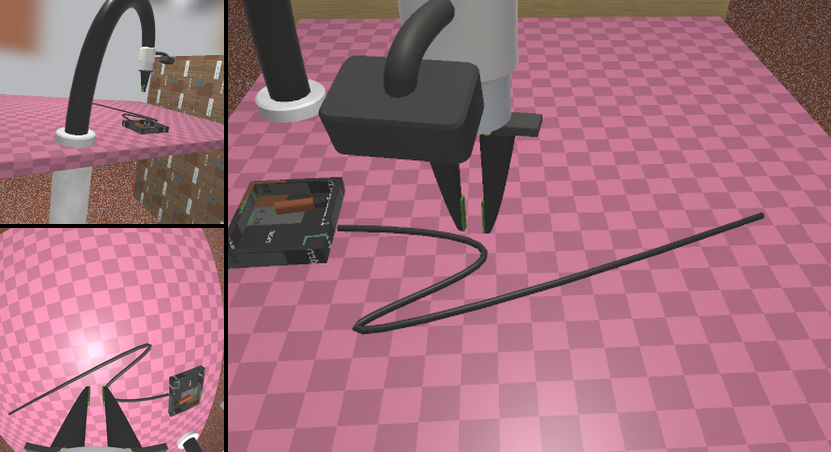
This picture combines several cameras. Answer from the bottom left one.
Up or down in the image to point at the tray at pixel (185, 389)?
down
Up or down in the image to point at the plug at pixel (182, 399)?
down
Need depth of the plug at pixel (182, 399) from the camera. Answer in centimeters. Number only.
25.9
